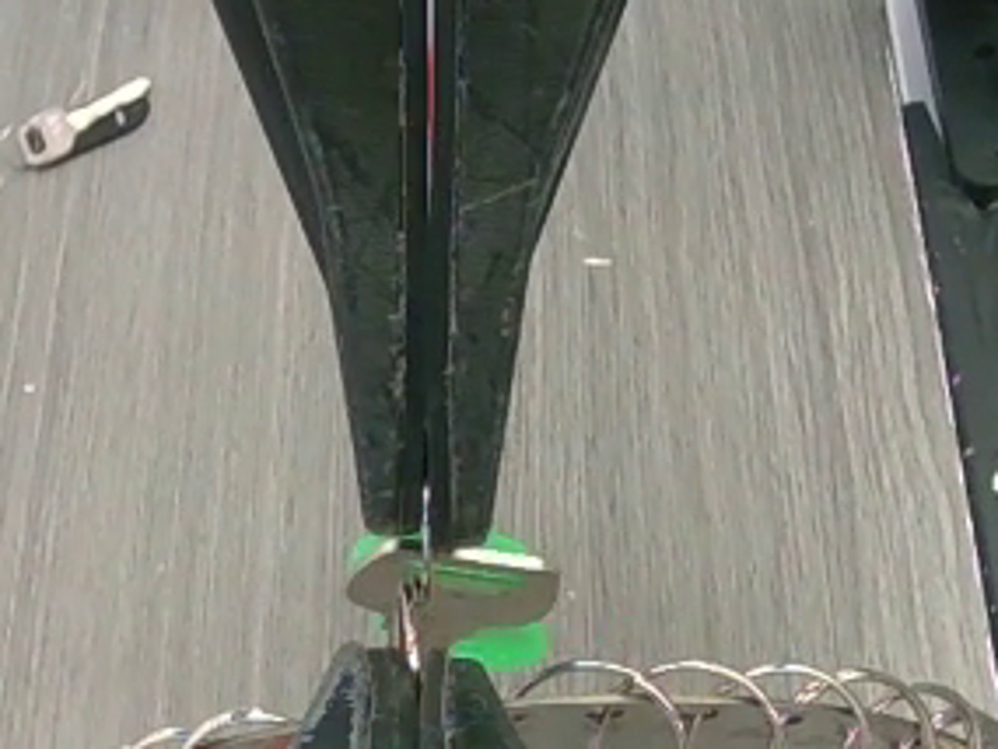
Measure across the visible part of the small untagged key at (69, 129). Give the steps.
True size ≈ 5.2 cm
Edges: (18, 150), (148, 98)
Size in pixels = √((148 - 18)² + (150 - 98)²) = 140 px
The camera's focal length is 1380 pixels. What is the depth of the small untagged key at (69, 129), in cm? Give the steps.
Distance = focal length × true size / size in pixels = 1380 × 5.2 / 140 = 51.3 cm
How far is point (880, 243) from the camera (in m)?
0.402
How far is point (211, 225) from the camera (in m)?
0.472
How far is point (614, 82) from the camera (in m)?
0.454
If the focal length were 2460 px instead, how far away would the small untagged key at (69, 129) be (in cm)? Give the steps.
Distance = focal length × true size / size in pixels = 2460 × 5.2 / 140 = 91.4 cm
